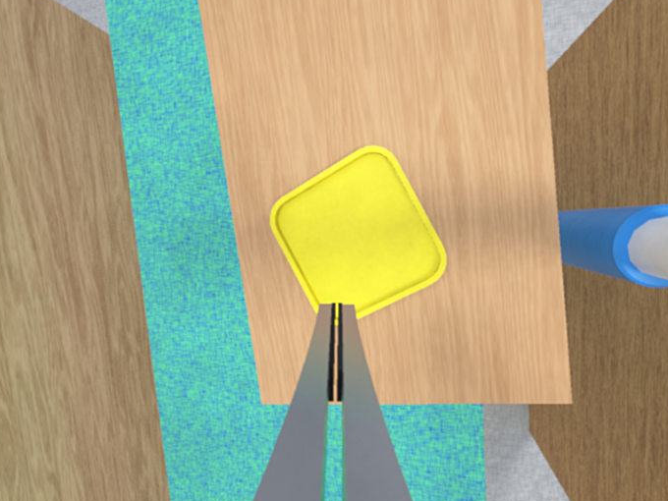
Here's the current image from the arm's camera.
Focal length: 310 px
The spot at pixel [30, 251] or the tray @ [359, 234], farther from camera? The spot at pixel [30, 251]
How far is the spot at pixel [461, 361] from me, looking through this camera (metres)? ~0.40 m
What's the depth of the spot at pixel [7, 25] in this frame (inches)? ~19 in
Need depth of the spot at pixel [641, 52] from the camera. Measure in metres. ~0.56 m
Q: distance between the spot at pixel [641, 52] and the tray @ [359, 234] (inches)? ~26 in
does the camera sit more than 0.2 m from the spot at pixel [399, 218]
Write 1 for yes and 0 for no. 1
